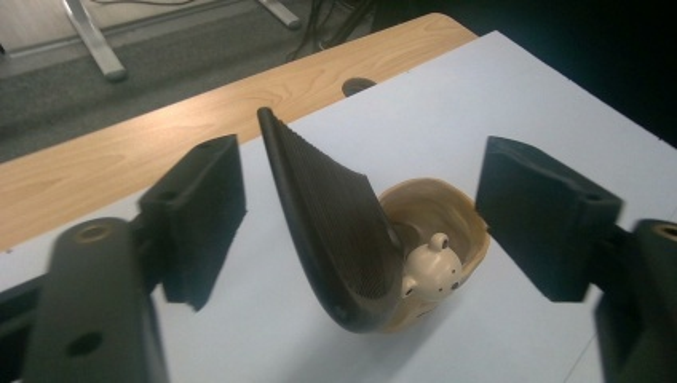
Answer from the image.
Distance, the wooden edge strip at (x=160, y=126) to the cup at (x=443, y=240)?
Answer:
29.3 centimeters
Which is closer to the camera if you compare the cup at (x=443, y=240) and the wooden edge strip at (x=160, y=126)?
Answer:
The cup
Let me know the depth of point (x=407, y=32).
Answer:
49.9 centimeters
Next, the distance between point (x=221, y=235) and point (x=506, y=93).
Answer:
42.1 centimeters
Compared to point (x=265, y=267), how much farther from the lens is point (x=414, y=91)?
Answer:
14.0 centimeters
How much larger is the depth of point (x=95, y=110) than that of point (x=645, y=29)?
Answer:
66.9 centimeters
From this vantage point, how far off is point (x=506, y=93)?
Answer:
41.7 centimeters
